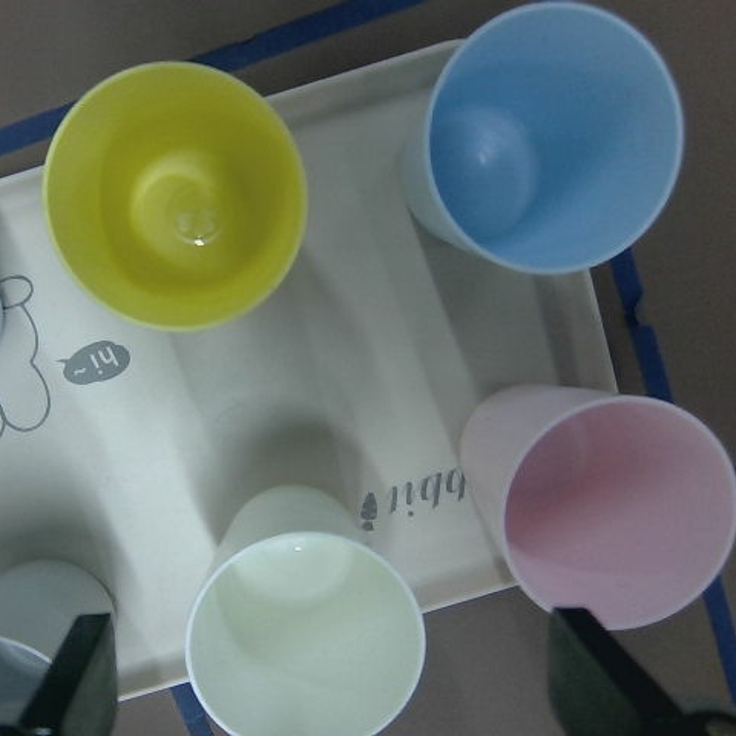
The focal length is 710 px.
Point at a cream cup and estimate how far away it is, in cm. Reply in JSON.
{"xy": [302, 629], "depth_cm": 29.8}
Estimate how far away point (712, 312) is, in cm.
30.0
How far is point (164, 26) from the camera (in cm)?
27.7
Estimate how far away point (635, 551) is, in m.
0.24
